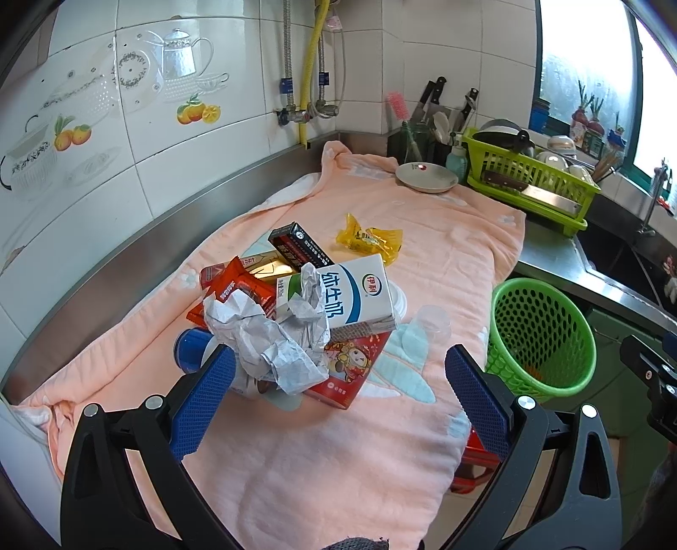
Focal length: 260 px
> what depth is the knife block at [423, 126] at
70.4 centimeters.
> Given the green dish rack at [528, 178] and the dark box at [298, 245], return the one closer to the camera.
The dark box.
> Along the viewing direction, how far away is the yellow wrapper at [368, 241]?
41.7 centimeters.
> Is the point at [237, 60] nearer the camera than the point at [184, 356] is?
No.
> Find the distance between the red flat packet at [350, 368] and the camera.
23.9 centimeters.
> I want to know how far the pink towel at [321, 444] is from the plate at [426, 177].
71.4 centimeters.
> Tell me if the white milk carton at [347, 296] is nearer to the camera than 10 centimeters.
No.
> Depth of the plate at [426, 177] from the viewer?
70.0 centimeters.
